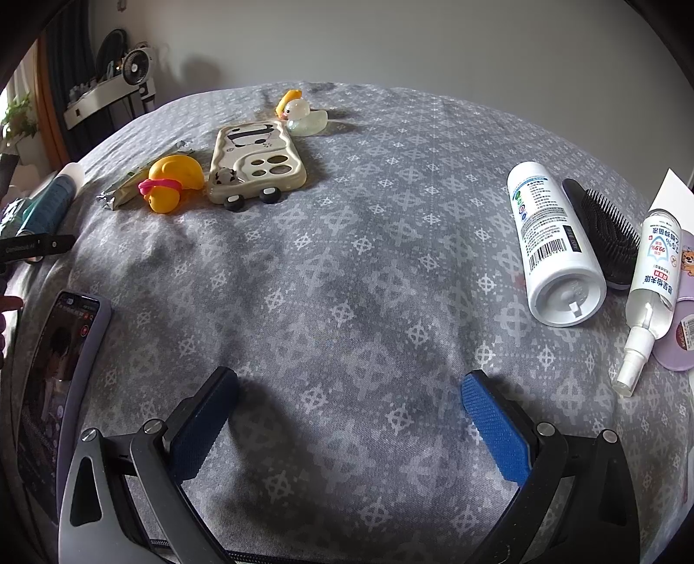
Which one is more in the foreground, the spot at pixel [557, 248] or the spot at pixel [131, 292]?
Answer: the spot at pixel [557, 248]
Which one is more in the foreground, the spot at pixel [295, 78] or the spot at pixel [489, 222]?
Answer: the spot at pixel [489, 222]
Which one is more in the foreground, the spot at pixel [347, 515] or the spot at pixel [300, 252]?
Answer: the spot at pixel [347, 515]
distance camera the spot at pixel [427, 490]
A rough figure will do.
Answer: around 8 cm
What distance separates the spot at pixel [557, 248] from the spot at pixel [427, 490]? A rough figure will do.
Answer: around 13 cm
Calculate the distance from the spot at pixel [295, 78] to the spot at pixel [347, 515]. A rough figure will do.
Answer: around 121 cm
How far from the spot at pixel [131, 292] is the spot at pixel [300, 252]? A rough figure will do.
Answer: around 12 cm
